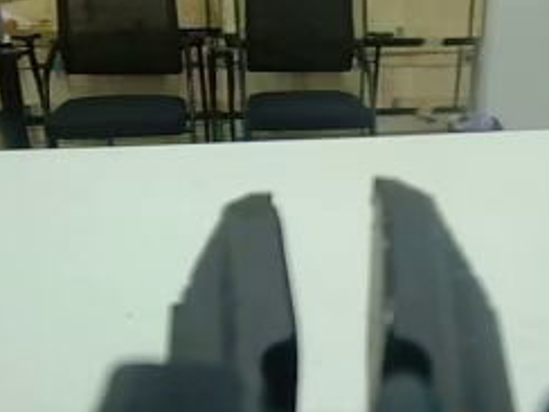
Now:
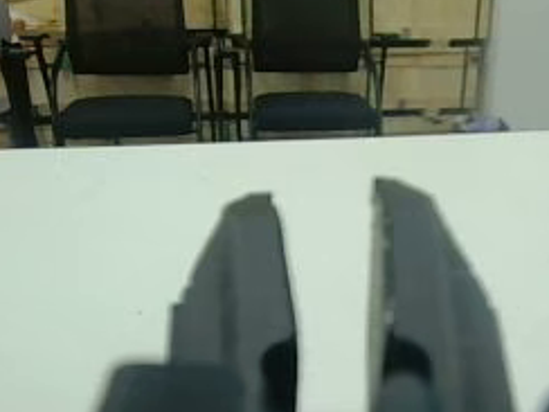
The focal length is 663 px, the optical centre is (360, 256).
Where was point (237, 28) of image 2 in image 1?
[230, 27]
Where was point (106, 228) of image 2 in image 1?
[100, 232]
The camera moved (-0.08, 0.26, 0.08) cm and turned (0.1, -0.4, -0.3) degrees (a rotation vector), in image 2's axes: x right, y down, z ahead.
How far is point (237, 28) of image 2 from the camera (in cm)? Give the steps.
Match in image 1: (230, 27)
Lens distortion: small
Corrected for the turn = (230, 27) rotated by (-0.1, 0.4, 0.3) degrees = (236, 28)
Disparity in x = 236 − 237 = -1 px, too small to triangulate
Depth ≈ 258.7 cm
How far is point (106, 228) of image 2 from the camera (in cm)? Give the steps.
Match in image 1: (100, 232)
Lens distortion: small
Corrected for the turn = (100, 232) rotated by (-0.1, 0.4, 0.3) degrees = (105, 232)
Disparity in y = 232 − 228 = 4 px, too small to triangulate
Depth ≈ 43.4 cm
